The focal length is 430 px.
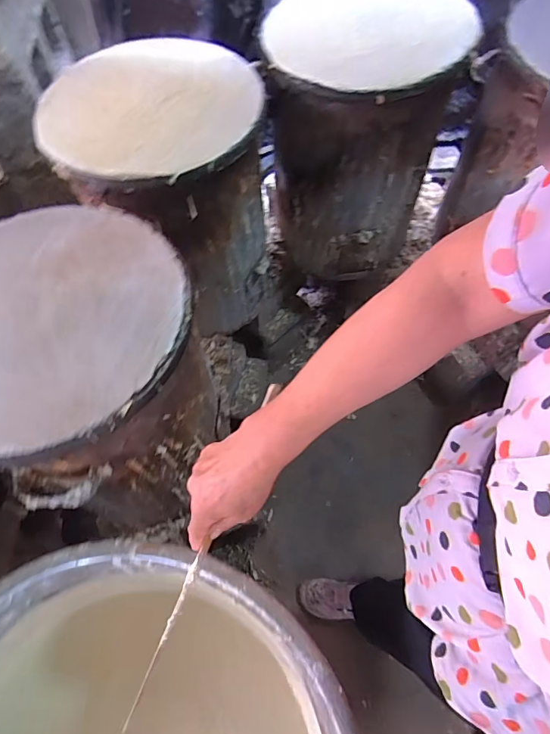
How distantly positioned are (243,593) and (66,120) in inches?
30.72

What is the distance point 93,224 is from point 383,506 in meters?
1.072

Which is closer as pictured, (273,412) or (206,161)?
(273,412)

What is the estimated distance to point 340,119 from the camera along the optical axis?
2.729ft

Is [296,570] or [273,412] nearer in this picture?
[273,412]

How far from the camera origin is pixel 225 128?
75.2 cm

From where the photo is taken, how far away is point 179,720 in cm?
55.9

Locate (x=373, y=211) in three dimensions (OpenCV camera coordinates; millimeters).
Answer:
(220, -344, 1022)

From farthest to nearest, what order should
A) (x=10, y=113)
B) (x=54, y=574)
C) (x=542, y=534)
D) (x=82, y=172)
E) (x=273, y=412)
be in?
(x=10, y=113), (x=82, y=172), (x=54, y=574), (x=273, y=412), (x=542, y=534)

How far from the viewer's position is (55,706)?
563 mm

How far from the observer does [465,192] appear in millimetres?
1041

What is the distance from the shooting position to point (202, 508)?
0.383 m

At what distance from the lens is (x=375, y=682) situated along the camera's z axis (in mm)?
968

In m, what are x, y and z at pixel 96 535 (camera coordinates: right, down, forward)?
(-0.429, 0.406, 0.978)

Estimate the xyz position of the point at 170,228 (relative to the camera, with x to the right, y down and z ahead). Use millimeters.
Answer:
(-188, -242, 790)

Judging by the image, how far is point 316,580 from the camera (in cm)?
110.8

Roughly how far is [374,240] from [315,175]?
0.744ft

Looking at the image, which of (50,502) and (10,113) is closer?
(50,502)

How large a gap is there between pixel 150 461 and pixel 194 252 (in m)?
0.432

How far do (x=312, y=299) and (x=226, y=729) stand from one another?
1.267 metres

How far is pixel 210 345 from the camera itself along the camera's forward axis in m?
1.093

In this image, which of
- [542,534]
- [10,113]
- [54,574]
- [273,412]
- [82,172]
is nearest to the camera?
[542,534]

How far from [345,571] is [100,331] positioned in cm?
98.8
